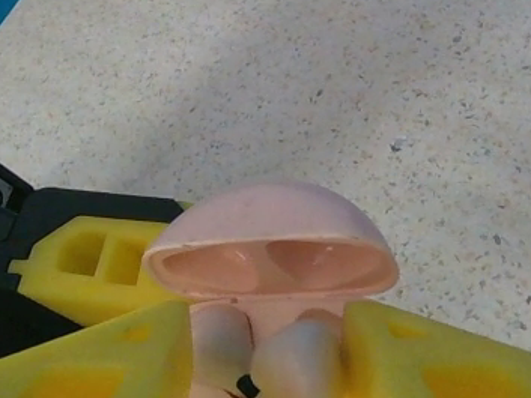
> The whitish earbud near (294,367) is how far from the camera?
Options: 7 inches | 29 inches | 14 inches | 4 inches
4 inches
